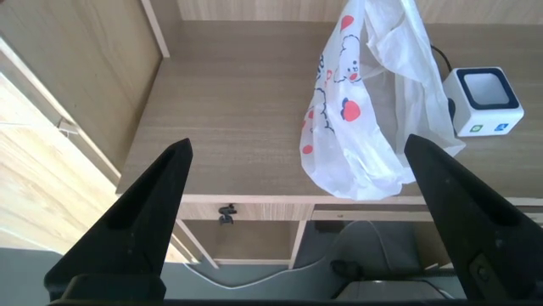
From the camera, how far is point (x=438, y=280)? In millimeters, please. approximately 1035 mm
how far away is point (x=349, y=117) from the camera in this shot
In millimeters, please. approximately 362 mm
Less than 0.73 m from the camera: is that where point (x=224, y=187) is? yes
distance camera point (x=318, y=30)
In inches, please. approximately 26.7 in
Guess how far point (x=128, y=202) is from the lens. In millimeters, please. approximately 88 mm
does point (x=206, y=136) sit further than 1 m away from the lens no
